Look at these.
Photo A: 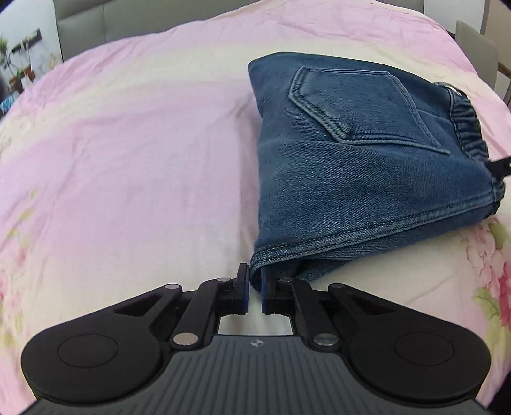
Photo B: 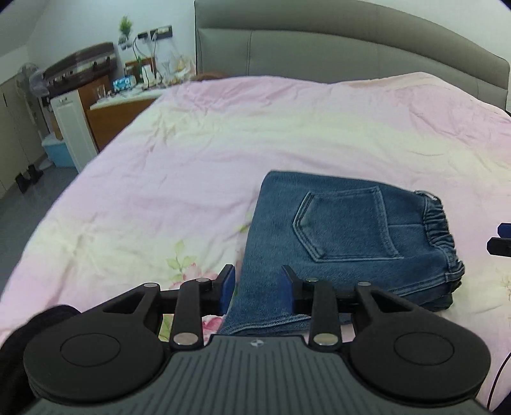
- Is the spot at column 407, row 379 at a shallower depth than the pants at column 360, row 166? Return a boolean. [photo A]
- true
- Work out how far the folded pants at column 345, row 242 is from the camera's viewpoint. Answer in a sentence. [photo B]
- It's roughly 29.0 cm from the lens.
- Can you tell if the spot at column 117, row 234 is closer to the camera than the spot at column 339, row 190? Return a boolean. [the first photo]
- false
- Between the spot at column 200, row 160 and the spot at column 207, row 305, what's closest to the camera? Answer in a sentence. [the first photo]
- The spot at column 207, row 305 is the nearer one.
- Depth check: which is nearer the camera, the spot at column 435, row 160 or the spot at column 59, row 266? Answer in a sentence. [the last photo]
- The spot at column 59, row 266 is nearer the lens.
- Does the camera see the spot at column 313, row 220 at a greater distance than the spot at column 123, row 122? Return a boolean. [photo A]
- false
